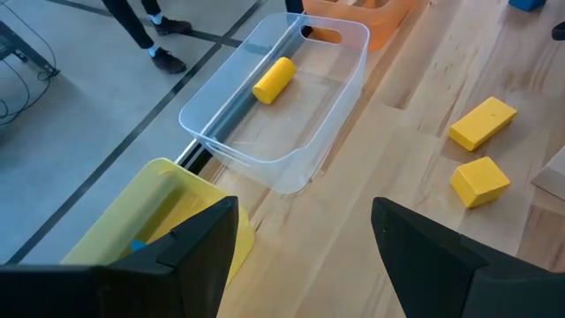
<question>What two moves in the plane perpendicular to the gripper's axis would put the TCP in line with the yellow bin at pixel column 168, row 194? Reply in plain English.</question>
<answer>The sideways and vertical offset from the gripper's axis to the yellow bin at pixel column 168, row 194 is 0.142 meters to the left and 0.090 meters down.</answer>
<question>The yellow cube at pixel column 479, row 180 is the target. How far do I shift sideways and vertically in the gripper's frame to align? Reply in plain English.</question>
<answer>You'd move 0.156 meters to the right and 0.042 meters down.</answer>
